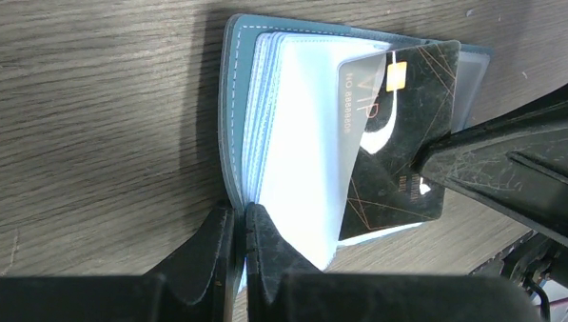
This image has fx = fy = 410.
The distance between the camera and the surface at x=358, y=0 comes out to 15.3cm.
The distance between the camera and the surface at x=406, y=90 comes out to 17.3cm.
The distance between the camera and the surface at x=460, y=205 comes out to 29.1cm.
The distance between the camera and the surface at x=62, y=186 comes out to 11.3cm.
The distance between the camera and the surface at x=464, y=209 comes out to 29.8cm.
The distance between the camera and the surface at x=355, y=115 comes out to 16.3cm.
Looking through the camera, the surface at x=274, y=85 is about 13.4cm away.
